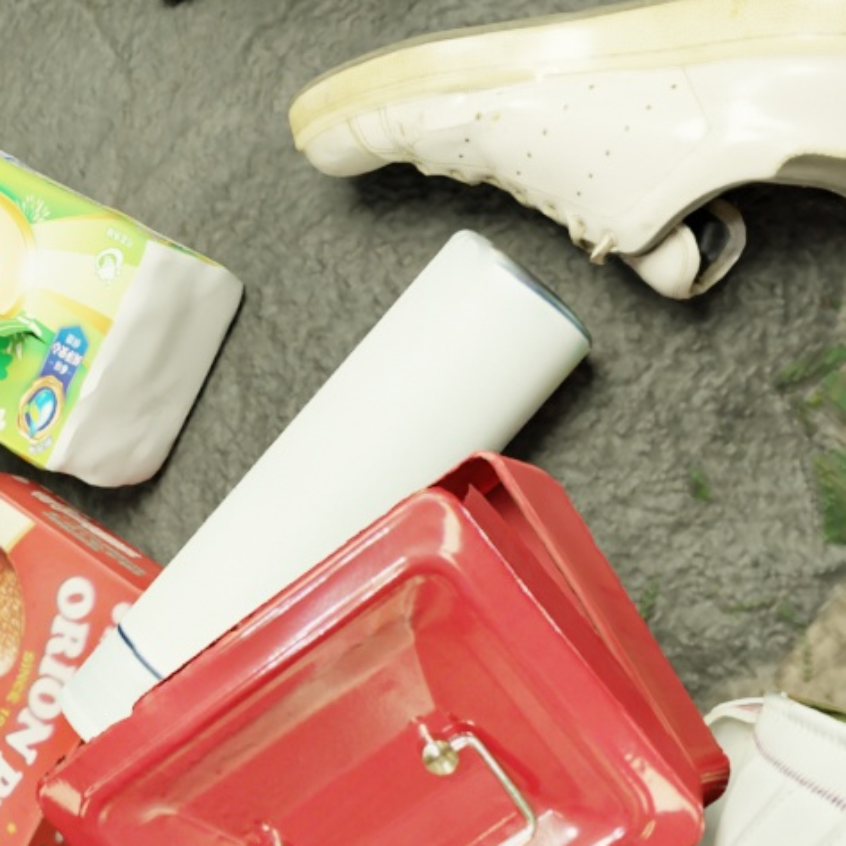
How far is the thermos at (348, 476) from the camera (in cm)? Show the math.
Edge pixels: (509, 255), (87, 740)
Actual size across the view: about 23.6 cm
Apparent size = sqrt((509 - 87)^2 + (740 - 255)^2) = 643 px
Focal length: about 1640 px
Distance = focal length * actual size / apparent size = 1640 * 23.6 / 643 = 60.2 cm
